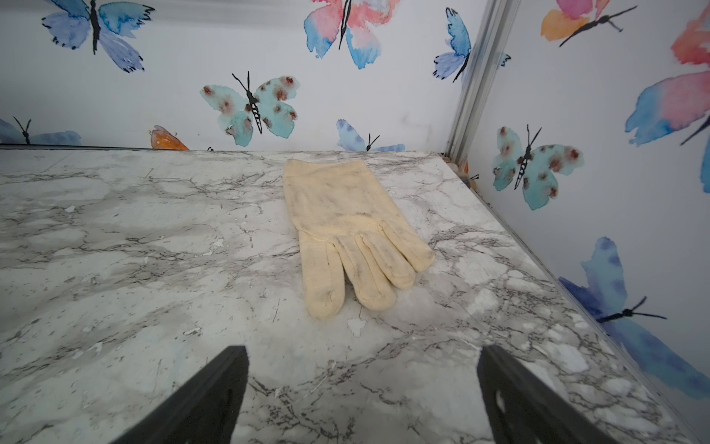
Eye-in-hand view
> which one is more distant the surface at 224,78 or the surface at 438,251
the surface at 224,78
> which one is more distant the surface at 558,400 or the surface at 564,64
the surface at 564,64
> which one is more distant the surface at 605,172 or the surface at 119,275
the surface at 605,172
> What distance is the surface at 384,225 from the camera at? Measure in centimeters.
27.7 cm
